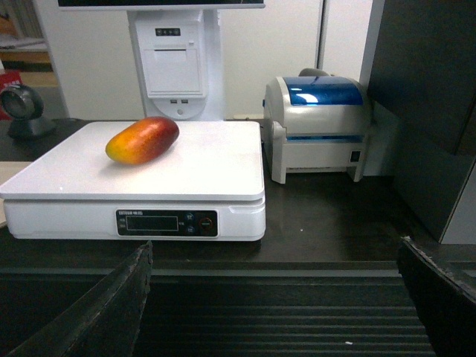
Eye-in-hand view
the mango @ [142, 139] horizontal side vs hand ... left
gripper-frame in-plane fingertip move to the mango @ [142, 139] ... left: 156 millimetres, down: 86 millimetres
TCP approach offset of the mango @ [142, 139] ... 319 millimetres
